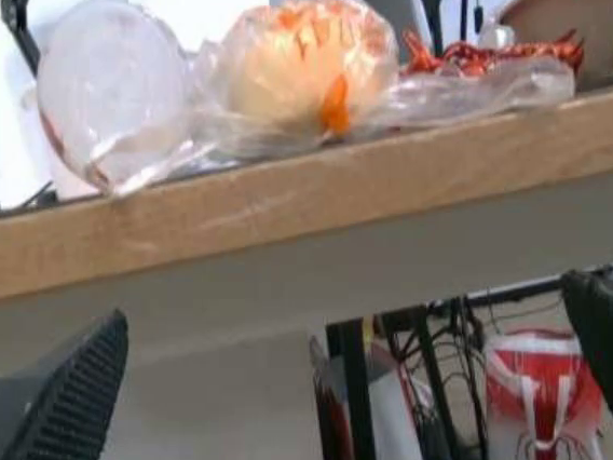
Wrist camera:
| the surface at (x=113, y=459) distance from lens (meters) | 0.86 |
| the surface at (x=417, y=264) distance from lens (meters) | 0.28 |
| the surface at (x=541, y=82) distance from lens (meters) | 0.19 |
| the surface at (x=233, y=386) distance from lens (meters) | 0.87 |
